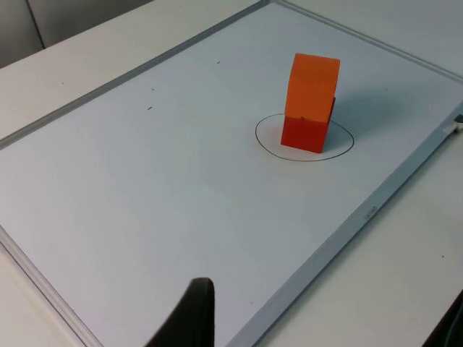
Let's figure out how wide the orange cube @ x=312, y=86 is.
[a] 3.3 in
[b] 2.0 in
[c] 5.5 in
b
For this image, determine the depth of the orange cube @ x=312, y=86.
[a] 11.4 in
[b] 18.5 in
b
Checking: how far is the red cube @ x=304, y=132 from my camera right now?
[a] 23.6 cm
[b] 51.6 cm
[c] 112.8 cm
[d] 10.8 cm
b
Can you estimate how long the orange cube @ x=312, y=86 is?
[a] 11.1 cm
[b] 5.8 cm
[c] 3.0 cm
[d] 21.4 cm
a
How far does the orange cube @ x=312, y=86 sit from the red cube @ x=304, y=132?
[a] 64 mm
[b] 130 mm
a
